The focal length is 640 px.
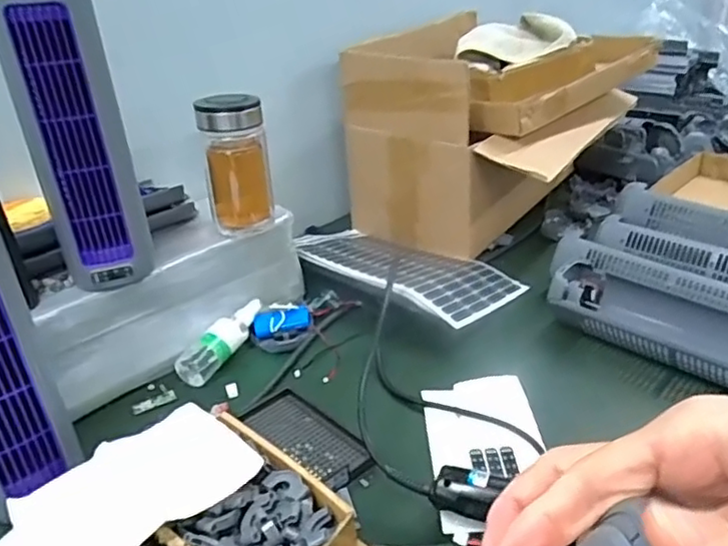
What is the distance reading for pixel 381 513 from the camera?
0.55 meters

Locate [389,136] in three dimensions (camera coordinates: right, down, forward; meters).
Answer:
(0.036, -0.190, 0.887)

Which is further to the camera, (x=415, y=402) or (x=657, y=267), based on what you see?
(x=657, y=267)

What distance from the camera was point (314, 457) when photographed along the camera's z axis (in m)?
0.60

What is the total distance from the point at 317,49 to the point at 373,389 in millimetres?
1275

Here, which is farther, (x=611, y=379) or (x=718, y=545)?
(x=611, y=379)

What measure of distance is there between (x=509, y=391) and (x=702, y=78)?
1.16 meters

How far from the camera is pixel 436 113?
0.83 m

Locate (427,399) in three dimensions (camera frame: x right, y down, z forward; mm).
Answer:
(67, 132, 663)

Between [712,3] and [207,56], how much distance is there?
60.08 inches

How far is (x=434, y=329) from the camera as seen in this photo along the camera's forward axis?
2.421 ft

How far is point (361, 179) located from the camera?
95.5cm

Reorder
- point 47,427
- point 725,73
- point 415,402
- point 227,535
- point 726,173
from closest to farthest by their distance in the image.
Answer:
point 227,535 → point 47,427 → point 415,402 → point 726,173 → point 725,73

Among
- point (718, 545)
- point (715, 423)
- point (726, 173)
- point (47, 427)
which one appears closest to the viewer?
point (718, 545)

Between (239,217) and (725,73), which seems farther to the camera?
(725,73)

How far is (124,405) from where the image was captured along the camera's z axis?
2.294ft

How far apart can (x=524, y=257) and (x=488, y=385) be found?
32.6cm

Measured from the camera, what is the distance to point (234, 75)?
5.502 feet

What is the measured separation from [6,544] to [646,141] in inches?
44.04

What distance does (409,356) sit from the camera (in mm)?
719

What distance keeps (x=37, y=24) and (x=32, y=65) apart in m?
0.04

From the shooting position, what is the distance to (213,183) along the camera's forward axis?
750 millimetres

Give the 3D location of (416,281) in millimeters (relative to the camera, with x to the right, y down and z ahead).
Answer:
(66, 10, 794)
